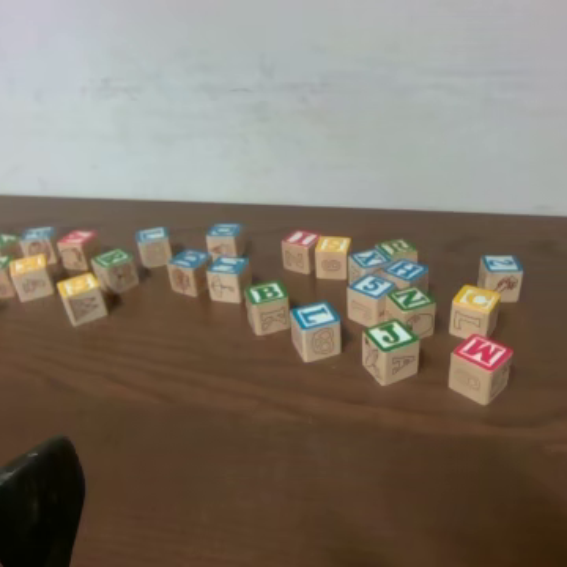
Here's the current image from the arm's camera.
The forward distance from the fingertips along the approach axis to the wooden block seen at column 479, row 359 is 21 centimeters.
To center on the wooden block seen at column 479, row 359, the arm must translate right.
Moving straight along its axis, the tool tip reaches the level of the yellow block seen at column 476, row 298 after 28 centimeters.
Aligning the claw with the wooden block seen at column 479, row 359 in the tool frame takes 10 centimeters right and 11 centimeters down.
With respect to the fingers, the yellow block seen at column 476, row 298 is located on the right.
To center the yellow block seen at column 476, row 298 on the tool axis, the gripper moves 12 centimeters right and 10 centimeters down.
